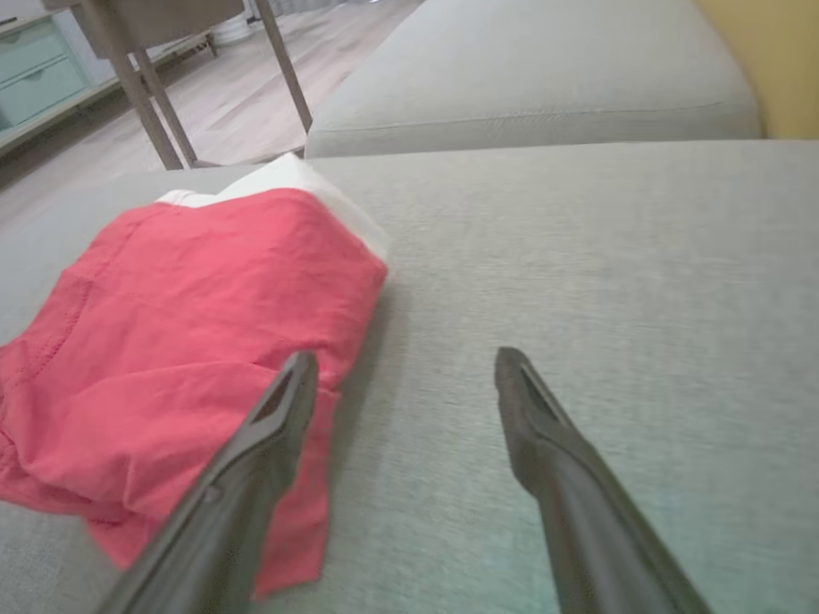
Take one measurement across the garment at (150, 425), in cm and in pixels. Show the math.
Actual span ~ 14.9 cm
Edges: (119, 564), (199, 207)
Apparent span = sqrt((199 - 119)**2 + (564 - 207)**2) = 366 px
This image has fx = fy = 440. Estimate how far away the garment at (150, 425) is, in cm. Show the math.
Depth = focal length * actual span / apparent span = 440 * 14.9 / 366 = 17.9 cm
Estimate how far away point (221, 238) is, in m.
0.189
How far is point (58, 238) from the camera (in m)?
0.408
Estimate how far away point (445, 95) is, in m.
0.539
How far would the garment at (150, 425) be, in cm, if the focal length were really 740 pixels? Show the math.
Depth = focal length * actual span / apparent span = 740 * 14.9 / 366 = 30.1 cm
